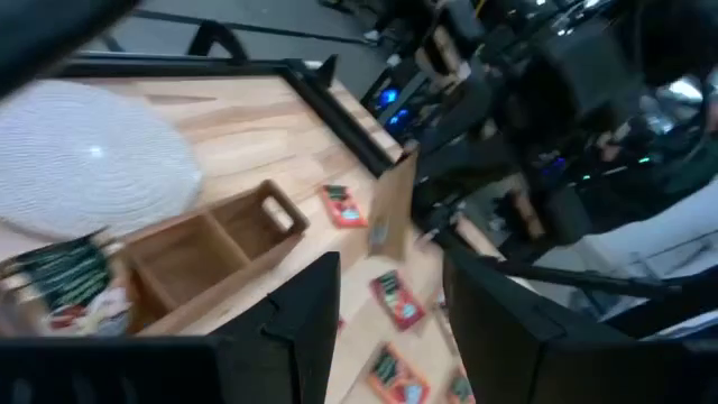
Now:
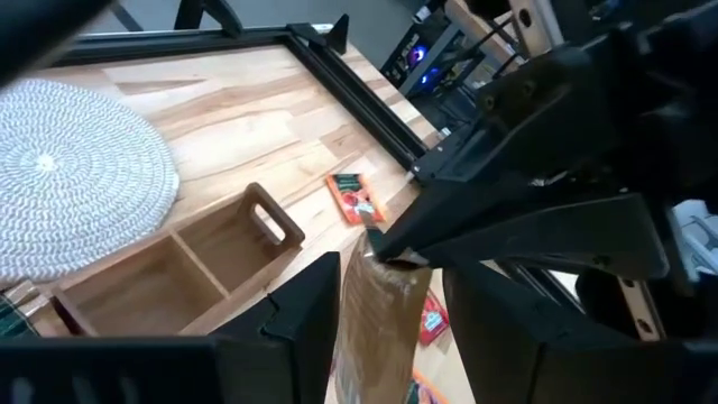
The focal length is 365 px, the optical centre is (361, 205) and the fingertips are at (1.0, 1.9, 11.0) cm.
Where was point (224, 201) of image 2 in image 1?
[244, 192]
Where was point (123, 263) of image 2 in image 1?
[168, 230]
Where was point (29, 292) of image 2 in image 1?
[110, 238]
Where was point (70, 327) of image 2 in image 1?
[134, 271]
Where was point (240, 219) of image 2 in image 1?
[253, 211]
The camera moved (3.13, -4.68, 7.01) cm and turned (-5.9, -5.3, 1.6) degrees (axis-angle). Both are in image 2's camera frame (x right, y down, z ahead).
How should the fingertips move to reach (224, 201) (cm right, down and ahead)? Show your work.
Same point in image 1: (244, 192)
Lens distortion: small
Without the rotation = (244, 192) rotated by (5.9, 5.3, -1.6) degrees = (279, 158)
Disparity in x = 279 - 224 = 55 px
Pixels from centre = 279 - 361 = -82 px
Depth = (focal length * move right - pixels from centre * move ahead) / disparity = (365 * 3.13 - (-82) * 7.01) / 55 = (1142.45 - (-574.82)) / 55 = 1717.27 / 55 = 31.2 cm
Right of the camera = (x - centre x) * depth / focal length = (224 - 361) * 31.2 / 365 = -11.7 cm
Down from the camera = (y - centre y) * depth / focal length = (201 - 205) * 31.2 / 365 = -0.3 cm
From the fingertips = (right, down, depth) - fingertips = (-11.7, -0.3, 31.2) - (1.0, 1.9, 11.0) = (-12.7, -2.2, 20.2) cm
Would closing now pinch that exact spot? no
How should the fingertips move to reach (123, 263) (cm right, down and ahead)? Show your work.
Same point in image 1: (168, 230)
Lens distortion: small
Without the rotation = (168, 230) rotated by (5.9, 5.3, -1.6) degrees = (210, 197)
Disparity in x = 210 - 123 = 87 px
Pixels from centre = 210 - 361 = -151 px
Depth = (focal length * move right - pixels from centre * move ahead) / disparity = (365 * 3.13 - (-151) * 7.01) / 87 = (1142.45 - (-1058.51)) / 87 = 2200.96 / 87 = 25.3 cm
Right of the camera ≈ -16.7 cm
Down from the camera ≈ 4.1 cm
From the fingertips = (right, down, depth) - fingertips = (-16.7, 4.1, 25.3) - (1.0, 1.9, 11.0) = (-17.7, 2.2, 14.3) cm
Would closing now pinch that exact spot? no
